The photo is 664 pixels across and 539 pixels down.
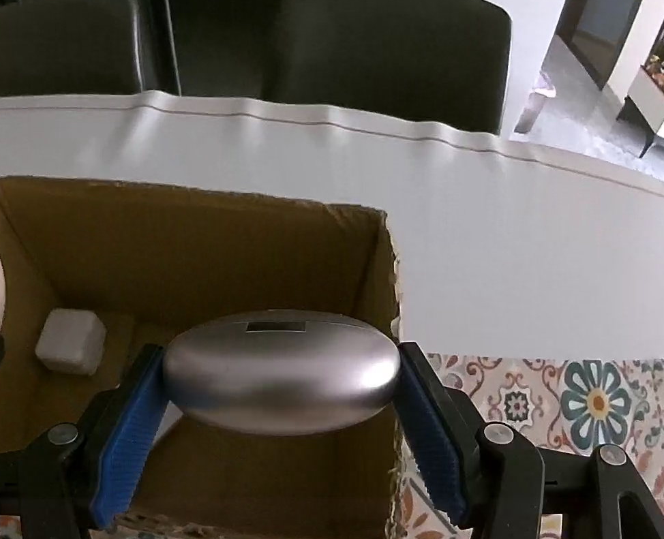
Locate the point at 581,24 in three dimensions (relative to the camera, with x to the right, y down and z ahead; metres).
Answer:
(2.154, -1.942, 2.599)

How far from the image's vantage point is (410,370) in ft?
0.34

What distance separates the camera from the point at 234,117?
45.7 centimetres

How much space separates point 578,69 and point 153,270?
3.21m

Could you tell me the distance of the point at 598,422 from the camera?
0.30 m

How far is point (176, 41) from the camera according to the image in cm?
183.9

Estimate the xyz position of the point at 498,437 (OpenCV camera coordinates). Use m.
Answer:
(0.034, 0.034, 0.076)

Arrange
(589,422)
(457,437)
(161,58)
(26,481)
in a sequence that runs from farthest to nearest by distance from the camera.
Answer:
(161,58) → (589,422) → (457,437) → (26,481)

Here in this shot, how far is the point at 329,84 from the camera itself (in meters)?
0.62

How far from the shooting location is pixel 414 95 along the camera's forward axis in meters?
0.61

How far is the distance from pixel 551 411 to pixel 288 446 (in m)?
0.22

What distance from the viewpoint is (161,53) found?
1.33m

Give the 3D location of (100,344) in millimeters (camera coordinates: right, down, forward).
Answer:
(-167, 58, 270)

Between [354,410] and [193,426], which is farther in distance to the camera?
[193,426]

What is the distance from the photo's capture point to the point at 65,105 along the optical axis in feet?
1.47

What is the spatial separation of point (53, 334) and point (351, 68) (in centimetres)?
55.1

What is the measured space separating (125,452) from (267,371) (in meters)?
0.04

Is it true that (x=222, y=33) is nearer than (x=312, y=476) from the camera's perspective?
No

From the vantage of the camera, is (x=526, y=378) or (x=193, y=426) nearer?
(x=193, y=426)

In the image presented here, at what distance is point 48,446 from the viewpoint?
0.205ft

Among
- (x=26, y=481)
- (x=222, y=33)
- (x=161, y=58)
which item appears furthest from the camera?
(x=222, y=33)

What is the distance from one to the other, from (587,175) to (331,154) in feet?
1.15

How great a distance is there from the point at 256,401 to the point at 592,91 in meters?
3.03
